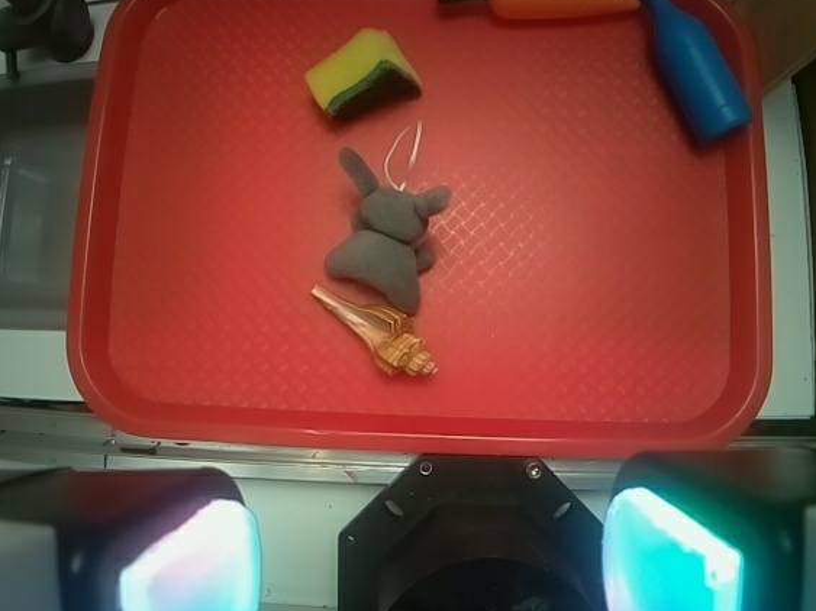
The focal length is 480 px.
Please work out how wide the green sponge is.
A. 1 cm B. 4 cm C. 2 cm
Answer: B.
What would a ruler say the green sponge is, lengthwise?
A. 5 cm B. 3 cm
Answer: A.
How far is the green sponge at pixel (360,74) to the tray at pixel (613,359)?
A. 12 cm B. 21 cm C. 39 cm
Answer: B.
